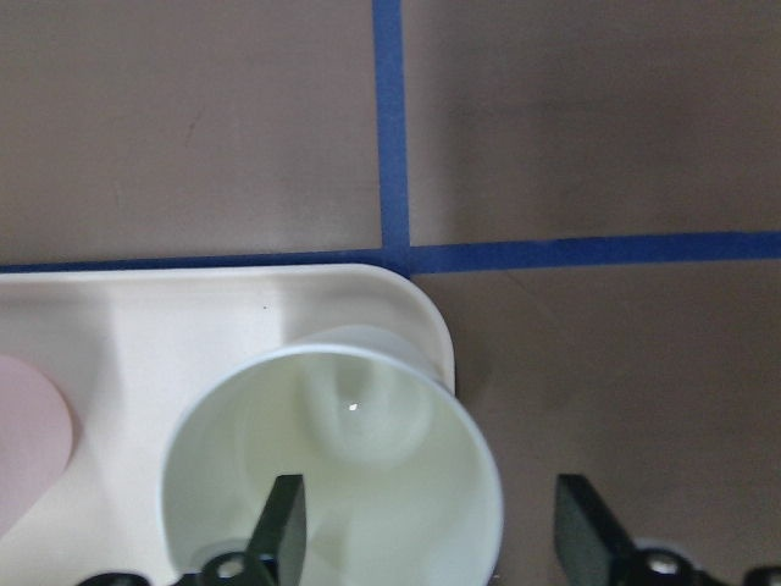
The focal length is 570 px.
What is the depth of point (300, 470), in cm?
19.9
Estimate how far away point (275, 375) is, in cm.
19.7
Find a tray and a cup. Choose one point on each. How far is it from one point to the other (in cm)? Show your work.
Tray: at (131, 342), depth: about 20.7 cm
Cup: at (345, 408), depth: about 20.8 cm
Gap across the image: about 8.2 cm
Depth gap = 20.8 - 20.7 = 0.1 cm
Distance = sqrt(gap across the image^2 + depth gap^2) = sqrt(8.2^2 + 0.1^2) = 8.2 cm
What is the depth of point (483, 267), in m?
0.20
